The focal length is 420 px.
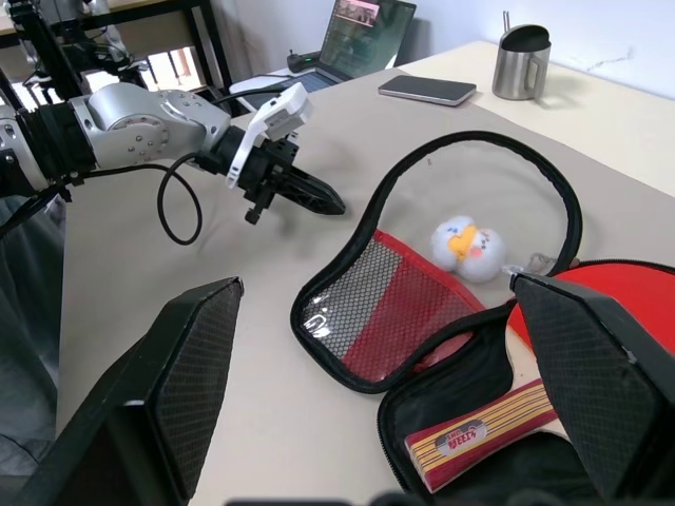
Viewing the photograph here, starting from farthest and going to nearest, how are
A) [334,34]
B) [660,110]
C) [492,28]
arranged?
[334,34], [492,28], [660,110]

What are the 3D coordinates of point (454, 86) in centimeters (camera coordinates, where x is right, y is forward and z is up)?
(18.4, 62.4, 25.2)

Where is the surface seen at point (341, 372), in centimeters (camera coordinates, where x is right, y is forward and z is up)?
(0.6, 29.3, -8.4)

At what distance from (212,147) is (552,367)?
362 millimetres

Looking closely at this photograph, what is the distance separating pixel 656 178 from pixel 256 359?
0.420 m

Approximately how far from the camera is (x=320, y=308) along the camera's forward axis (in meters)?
0.337

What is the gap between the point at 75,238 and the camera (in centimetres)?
44.4

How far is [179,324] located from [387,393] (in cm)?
23.1

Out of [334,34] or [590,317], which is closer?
[590,317]

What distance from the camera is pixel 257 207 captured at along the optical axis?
396 millimetres

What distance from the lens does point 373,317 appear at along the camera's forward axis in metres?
0.323

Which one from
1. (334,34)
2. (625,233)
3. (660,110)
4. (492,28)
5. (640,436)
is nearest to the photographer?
(640,436)

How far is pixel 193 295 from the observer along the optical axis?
0.278ft

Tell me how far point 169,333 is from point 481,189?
1.310ft

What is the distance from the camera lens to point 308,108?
1.209 ft

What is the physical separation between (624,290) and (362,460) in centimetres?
22.7

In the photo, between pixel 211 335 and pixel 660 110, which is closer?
pixel 211 335

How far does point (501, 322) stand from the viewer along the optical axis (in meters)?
0.304

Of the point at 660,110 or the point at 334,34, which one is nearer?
the point at 660,110

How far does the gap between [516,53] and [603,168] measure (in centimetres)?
23.1

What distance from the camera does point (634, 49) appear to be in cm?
57.7

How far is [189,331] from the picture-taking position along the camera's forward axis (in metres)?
0.072

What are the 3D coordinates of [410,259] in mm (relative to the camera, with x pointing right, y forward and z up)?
(65, 347, -5)
